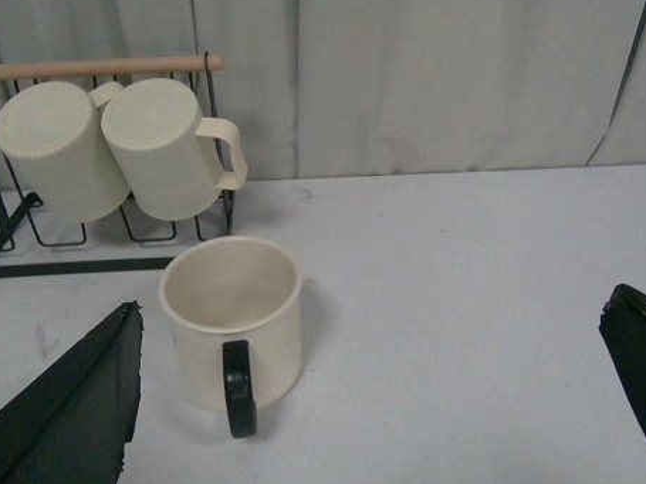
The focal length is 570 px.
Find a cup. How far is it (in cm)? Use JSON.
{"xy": [229, 293], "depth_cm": 44.0}
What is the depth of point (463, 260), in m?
0.520
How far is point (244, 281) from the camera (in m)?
0.435
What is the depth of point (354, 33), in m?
0.527
